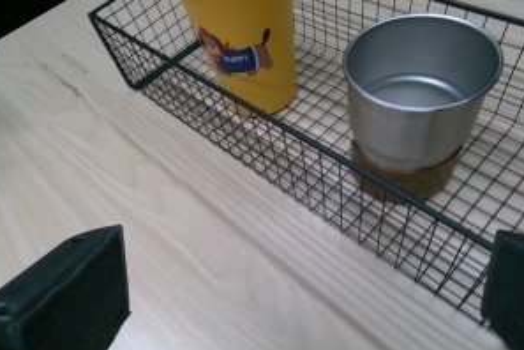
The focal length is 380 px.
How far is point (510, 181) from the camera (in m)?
0.246
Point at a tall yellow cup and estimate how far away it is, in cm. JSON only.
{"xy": [244, 29], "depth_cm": 24.4}
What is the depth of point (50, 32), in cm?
46.0
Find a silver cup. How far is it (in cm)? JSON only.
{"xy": [424, 59], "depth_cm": 23.4}
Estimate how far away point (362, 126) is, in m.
0.207
